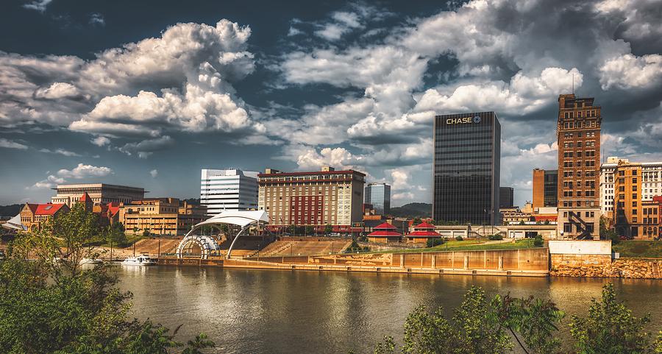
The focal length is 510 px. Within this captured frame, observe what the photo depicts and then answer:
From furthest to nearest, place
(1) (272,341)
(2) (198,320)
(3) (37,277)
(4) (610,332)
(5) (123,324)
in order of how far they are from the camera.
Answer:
(2) (198,320) → (1) (272,341) → (3) (37,277) → (5) (123,324) → (4) (610,332)

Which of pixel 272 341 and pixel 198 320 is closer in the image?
pixel 272 341

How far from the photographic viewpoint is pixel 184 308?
7438cm

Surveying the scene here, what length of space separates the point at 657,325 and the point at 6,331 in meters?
66.7

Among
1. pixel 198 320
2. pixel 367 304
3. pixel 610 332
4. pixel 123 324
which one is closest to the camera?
pixel 610 332

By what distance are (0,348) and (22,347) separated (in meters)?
1.07

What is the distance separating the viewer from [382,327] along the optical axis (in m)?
62.4

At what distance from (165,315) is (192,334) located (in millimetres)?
13812

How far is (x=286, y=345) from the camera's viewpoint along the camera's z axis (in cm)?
5362

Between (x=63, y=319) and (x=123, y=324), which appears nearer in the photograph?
(x=63, y=319)

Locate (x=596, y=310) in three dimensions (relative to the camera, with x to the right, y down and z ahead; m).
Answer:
(14.53, 7.28, 27.66)

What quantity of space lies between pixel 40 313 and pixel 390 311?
50587 millimetres

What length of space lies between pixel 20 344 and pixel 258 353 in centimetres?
2618

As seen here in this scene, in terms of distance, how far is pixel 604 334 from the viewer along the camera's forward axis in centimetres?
2609

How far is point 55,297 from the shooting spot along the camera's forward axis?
33.4 m

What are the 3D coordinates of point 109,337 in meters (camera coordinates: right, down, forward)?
(-14.21, 10.31, 32.53)

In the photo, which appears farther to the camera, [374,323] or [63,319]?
[374,323]

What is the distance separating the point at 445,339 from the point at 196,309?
54.0 metres

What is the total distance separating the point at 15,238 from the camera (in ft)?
175

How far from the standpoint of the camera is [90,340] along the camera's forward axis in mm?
28734

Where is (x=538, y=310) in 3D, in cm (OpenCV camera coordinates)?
(1181, 759, 2886)

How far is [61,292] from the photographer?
3544cm

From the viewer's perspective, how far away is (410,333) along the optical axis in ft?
92.4
